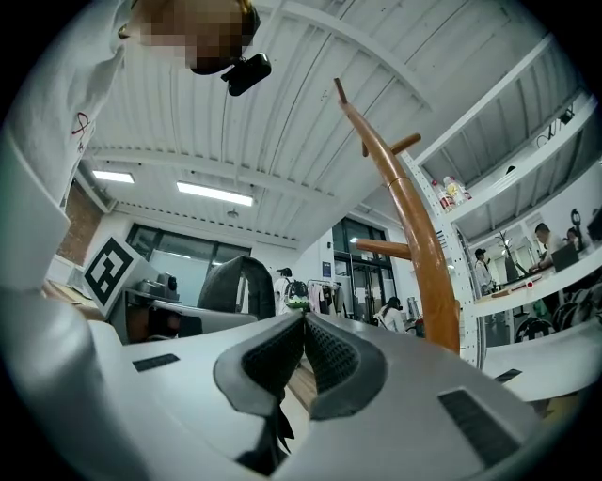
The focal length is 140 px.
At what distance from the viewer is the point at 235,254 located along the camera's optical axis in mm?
3669

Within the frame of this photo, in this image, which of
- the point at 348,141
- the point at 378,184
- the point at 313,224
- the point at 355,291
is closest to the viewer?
the point at 348,141

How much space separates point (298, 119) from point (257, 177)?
974mm

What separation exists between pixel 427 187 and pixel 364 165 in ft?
4.86

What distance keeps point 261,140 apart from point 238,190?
1030 mm

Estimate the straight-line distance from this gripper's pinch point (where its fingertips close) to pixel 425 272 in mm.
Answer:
119

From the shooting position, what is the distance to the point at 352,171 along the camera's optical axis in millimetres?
1917

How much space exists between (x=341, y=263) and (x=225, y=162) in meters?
4.47

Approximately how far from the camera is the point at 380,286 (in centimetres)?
533.4

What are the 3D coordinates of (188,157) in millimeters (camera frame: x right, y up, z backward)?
(-1719, 1277, -1605)

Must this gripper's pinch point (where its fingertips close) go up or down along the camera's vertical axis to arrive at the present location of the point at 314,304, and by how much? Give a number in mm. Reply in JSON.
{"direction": "down", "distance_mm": 1444}

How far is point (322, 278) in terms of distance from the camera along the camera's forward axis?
4.02 meters

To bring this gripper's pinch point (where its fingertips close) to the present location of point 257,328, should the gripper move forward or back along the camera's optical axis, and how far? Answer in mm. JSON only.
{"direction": "back", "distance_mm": 32}

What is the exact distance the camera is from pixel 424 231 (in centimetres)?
11.3

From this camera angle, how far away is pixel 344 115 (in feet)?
4.04

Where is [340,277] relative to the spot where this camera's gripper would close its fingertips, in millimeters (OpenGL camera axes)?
(1267, -1159, -4545)

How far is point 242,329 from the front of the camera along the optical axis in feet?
0.23

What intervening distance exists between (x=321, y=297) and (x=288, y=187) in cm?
262.1

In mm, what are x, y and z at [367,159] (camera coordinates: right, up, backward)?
(889, 1144, -1700)

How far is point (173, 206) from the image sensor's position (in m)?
2.67

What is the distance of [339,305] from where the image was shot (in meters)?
3.45

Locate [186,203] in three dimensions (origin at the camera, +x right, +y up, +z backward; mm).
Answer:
(-2616, 872, -2620)

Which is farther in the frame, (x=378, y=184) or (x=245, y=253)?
(x=245, y=253)

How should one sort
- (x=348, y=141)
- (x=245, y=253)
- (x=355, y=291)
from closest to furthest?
(x=348, y=141), (x=245, y=253), (x=355, y=291)

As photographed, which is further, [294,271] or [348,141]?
[294,271]

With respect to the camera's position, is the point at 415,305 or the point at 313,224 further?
the point at 415,305

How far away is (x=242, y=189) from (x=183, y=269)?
266.7cm
